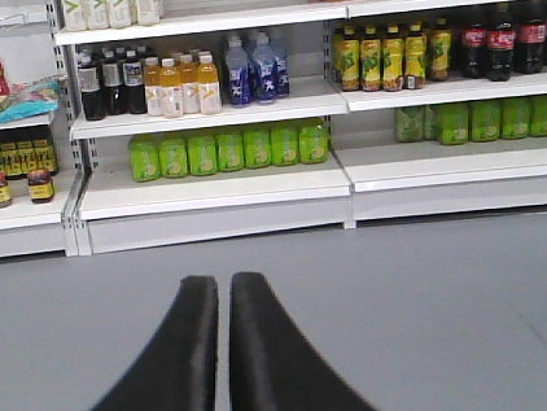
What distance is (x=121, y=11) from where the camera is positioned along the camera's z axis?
185.4 cm

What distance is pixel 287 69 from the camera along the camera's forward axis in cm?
213.3

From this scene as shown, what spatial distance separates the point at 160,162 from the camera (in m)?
2.20

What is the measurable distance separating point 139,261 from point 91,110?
51.6cm

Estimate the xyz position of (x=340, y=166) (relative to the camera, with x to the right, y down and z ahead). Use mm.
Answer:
(229, -136, 2253)

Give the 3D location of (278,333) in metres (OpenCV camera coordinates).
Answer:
(0.001, 0.019, 0.096)

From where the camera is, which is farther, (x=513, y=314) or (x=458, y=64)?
(x=458, y=64)

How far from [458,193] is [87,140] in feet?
4.22

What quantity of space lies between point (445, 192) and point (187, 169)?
86.4 centimetres

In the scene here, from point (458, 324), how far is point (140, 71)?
1199mm

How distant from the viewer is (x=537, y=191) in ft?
7.24

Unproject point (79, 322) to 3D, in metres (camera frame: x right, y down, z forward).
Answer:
(-0.539, 0.325, 1.774)

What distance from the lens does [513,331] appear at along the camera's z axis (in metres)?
1.68

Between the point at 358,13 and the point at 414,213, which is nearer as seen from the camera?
the point at 358,13

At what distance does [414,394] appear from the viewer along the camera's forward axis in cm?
148.6

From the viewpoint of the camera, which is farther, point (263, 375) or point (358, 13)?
point (358, 13)

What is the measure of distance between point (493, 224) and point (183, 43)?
3.877 feet

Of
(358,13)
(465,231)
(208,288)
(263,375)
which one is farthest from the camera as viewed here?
(465,231)

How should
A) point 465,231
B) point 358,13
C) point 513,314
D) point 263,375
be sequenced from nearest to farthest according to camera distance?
point 263,375 → point 513,314 → point 358,13 → point 465,231

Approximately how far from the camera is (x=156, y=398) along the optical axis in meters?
0.08

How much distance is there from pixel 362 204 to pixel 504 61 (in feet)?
2.12

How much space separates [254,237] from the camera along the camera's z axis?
7.070 feet

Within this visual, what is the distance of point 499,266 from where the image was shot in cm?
194.3
